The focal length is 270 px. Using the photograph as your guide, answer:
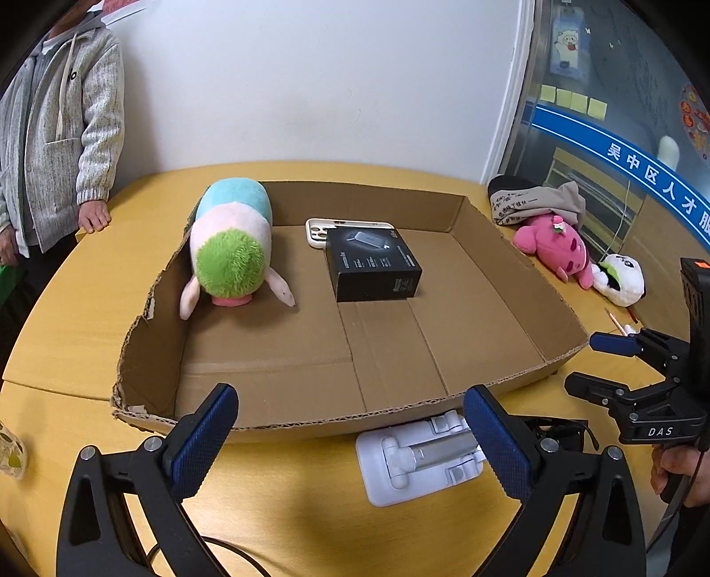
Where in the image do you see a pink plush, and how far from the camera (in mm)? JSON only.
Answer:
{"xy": [555, 249], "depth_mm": 456}

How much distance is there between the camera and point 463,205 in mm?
460

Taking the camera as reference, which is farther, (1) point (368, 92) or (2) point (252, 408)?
(1) point (368, 92)

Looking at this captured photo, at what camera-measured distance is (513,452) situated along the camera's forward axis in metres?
0.063

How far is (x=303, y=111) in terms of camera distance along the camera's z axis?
685mm

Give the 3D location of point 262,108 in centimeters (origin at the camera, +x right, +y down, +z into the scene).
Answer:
(-27.0, -60.0, 64.6)

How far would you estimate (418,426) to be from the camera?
20.3 cm

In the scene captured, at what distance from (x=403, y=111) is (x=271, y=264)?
760mm

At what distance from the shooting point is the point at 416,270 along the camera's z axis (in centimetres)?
31.6

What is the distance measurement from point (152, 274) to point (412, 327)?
0.362 meters

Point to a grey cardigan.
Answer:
(53,133)

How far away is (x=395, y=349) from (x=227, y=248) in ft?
0.632

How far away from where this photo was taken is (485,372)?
0.274 metres

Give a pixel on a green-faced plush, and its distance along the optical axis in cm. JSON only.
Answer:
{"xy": [231, 249], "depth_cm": 22.1}

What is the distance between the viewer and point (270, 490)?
167 millimetres

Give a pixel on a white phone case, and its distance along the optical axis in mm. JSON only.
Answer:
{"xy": [317, 229], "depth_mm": 415}

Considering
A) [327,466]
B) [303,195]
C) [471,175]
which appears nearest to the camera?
[327,466]

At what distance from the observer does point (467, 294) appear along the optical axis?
37.1cm

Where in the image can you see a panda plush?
(619, 278)

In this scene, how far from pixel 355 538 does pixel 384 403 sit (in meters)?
0.124

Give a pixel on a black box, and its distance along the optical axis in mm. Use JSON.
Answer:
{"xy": [373, 262], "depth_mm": 314}

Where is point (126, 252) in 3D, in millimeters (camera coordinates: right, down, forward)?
(-385, -89, 346)

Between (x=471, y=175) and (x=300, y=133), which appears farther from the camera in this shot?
(x=471, y=175)
